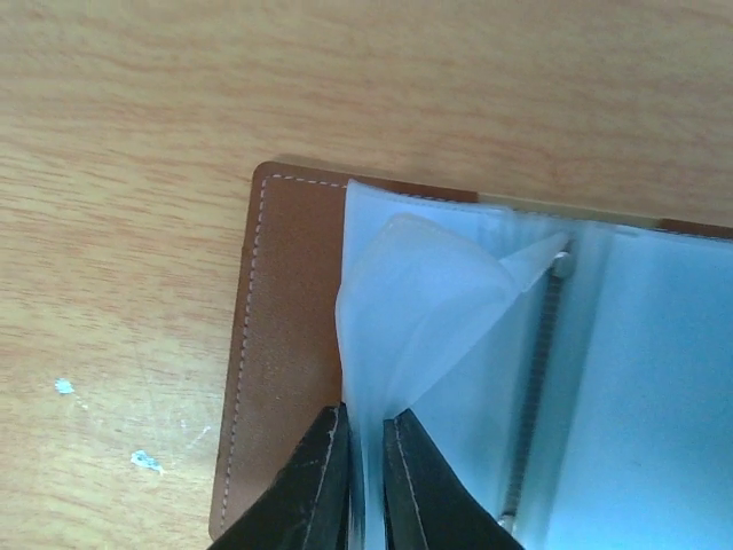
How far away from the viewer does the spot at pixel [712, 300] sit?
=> 0.116m
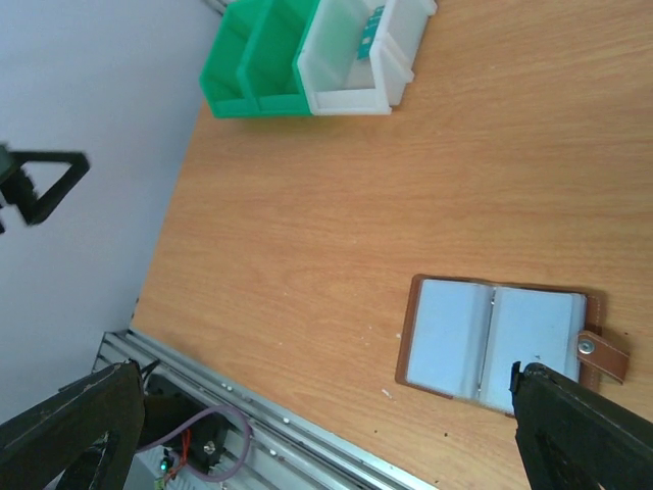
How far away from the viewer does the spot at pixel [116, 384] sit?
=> 0.084m
